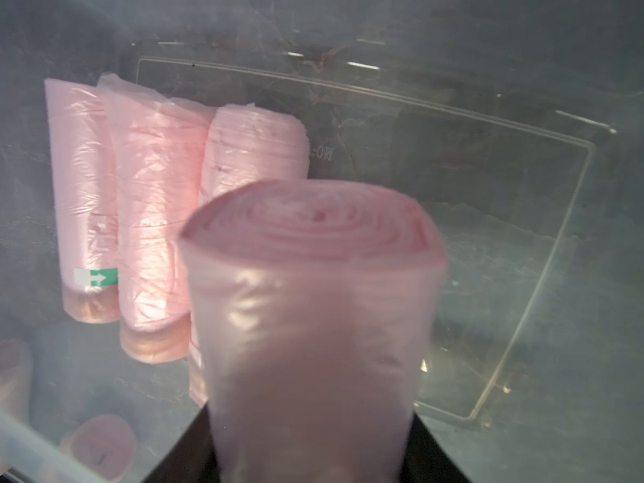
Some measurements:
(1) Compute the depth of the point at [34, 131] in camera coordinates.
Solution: The depth is 18.4 cm.
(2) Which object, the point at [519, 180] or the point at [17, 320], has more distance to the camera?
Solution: The point at [17, 320] is the farther one.
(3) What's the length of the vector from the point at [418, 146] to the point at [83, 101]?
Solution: They're about 16.3 cm apart.
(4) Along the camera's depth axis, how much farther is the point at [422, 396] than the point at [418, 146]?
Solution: Looks like 3.1 cm.
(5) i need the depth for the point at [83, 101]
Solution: 11.9 cm.
